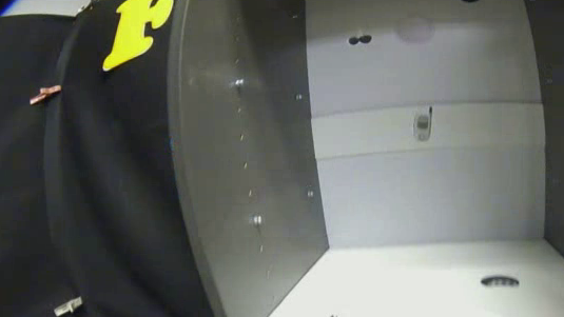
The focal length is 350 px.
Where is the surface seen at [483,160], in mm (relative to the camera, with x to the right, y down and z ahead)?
(273, -9, 425)

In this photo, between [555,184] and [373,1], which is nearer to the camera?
[555,184]

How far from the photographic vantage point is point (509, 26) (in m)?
0.403

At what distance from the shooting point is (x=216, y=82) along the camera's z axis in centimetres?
32.7

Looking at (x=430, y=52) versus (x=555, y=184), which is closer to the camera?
(x=555, y=184)

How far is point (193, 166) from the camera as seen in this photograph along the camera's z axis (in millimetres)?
285

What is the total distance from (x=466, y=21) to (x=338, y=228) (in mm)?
417

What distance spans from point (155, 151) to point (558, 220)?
0.827 m

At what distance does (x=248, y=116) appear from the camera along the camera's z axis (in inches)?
14.61

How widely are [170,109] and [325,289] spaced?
0.918 ft

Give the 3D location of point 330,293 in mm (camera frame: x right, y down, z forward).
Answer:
(49, 170, 354)

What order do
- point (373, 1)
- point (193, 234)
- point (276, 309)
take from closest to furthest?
point (193, 234)
point (276, 309)
point (373, 1)

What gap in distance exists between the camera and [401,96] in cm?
47.6

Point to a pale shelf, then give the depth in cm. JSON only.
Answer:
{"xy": [432, 303], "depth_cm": 27.5}

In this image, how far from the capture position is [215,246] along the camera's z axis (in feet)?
0.947

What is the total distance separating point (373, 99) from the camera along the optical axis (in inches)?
19.44

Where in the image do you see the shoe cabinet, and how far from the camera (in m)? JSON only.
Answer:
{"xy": [422, 140], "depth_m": 0.464}

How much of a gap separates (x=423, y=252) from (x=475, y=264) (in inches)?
3.57

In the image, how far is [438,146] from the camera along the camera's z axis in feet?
1.488
